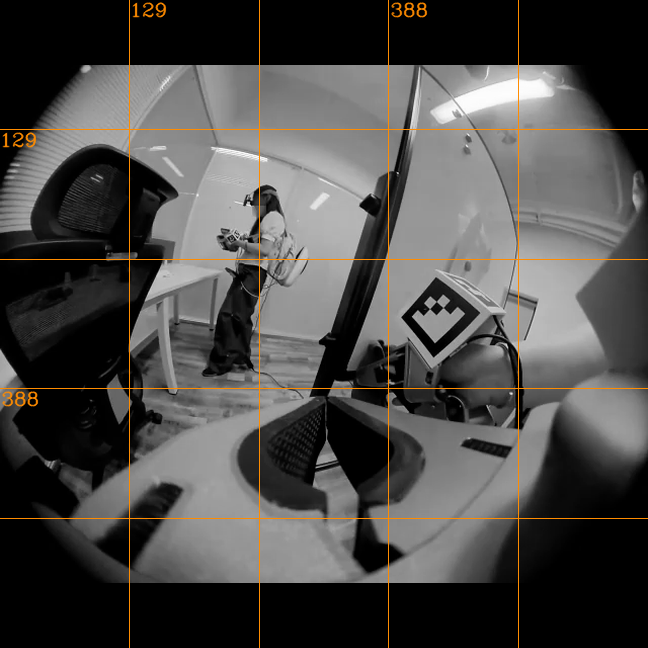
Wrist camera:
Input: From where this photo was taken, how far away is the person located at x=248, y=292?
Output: About 40.9 inches
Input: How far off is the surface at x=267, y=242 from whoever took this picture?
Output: About 38.4 inches
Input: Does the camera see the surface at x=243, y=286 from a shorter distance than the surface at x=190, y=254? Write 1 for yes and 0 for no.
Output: 1
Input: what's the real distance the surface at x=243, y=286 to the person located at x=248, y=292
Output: About 2.3 inches
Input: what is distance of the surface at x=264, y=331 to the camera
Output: About 79.7 inches
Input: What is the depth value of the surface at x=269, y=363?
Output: About 59.9 inches
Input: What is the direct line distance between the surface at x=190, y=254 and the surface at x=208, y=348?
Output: About 45.6 inches
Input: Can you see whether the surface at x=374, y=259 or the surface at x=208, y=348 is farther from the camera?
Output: The surface at x=208, y=348
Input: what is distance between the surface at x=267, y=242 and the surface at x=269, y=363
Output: About 45.3 inches
